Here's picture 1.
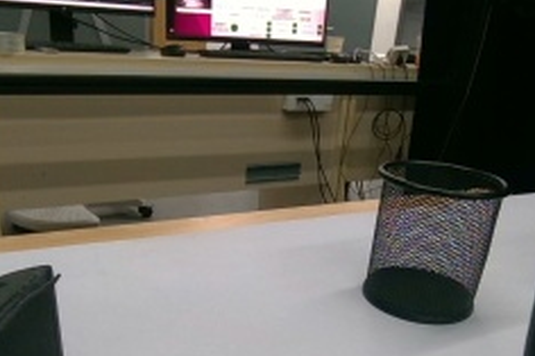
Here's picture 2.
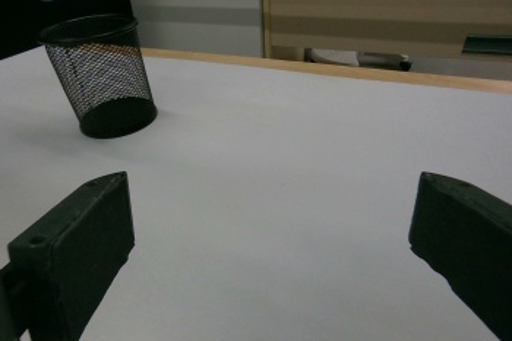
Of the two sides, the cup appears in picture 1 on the right.
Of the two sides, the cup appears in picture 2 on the left.
